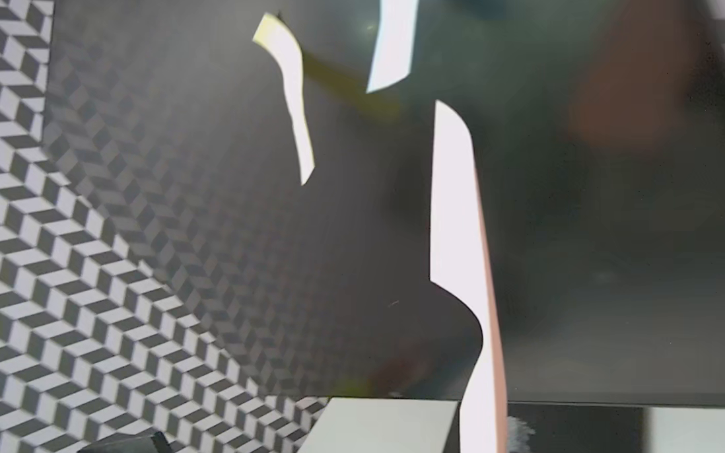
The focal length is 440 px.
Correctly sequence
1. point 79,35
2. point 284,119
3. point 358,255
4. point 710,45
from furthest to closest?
point 79,35 → point 358,255 → point 284,119 → point 710,45

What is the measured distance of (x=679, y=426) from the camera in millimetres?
352

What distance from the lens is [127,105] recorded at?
1.203 feet

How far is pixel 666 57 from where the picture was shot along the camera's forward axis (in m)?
0.111

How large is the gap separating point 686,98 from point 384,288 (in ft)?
0.654

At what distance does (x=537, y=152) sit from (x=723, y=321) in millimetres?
93

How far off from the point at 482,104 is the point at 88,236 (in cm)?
72.8

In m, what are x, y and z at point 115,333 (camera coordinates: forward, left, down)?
(0.757, 0.347, 0.146)

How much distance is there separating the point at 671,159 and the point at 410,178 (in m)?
0.114

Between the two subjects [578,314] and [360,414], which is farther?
[360,414]

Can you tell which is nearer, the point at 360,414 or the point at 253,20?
the point at 253,20

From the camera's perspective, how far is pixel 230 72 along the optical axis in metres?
0.258

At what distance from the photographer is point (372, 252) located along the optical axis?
0.268 meters

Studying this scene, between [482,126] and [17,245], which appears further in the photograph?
[17,245]

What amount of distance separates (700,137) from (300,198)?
0.217m

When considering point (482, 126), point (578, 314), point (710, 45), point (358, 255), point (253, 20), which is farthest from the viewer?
point (358, 255)

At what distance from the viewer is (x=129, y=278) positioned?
76.9 cm

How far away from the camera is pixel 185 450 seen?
78.5cm

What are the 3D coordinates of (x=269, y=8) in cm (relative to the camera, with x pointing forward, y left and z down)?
(20.8, 3.8, -9.0)

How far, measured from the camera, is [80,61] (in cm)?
37.4

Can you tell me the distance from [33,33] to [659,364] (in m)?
0.857

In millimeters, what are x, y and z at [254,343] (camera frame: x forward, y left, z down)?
(522, 108, 119)

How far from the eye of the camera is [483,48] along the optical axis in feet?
0.480
